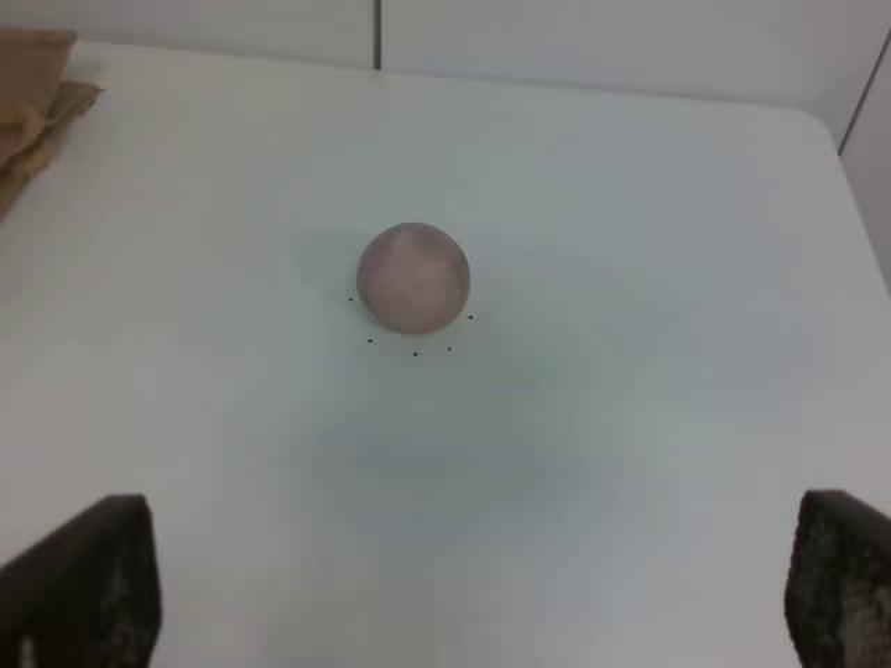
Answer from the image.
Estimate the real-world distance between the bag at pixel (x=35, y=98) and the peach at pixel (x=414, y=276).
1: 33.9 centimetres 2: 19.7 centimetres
1
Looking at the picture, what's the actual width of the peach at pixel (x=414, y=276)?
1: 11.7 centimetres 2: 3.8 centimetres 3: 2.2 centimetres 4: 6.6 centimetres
4
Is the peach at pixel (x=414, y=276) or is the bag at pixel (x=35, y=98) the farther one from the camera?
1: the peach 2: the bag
2
